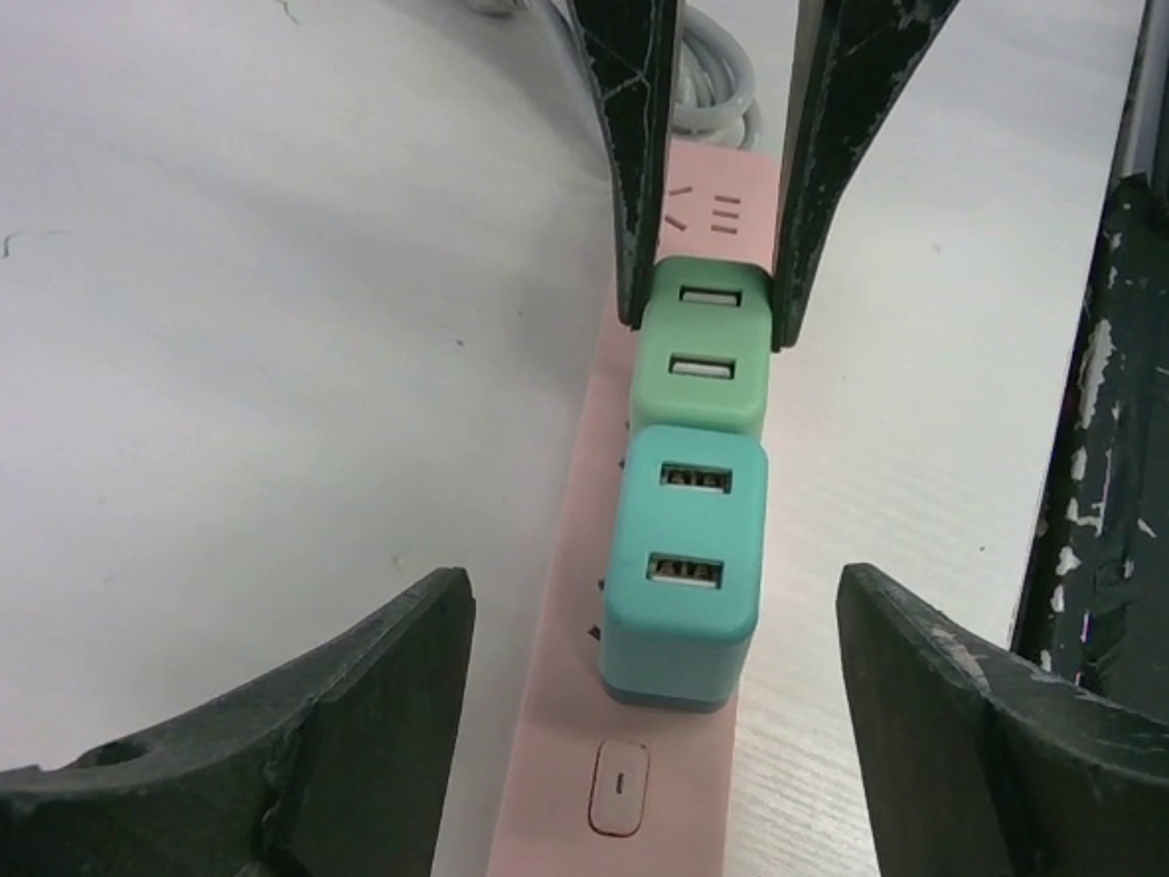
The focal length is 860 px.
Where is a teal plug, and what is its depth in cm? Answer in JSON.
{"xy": [686, 561], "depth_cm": 14.2}
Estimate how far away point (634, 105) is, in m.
0.135
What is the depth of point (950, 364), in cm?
26.6
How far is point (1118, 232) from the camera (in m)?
0.305
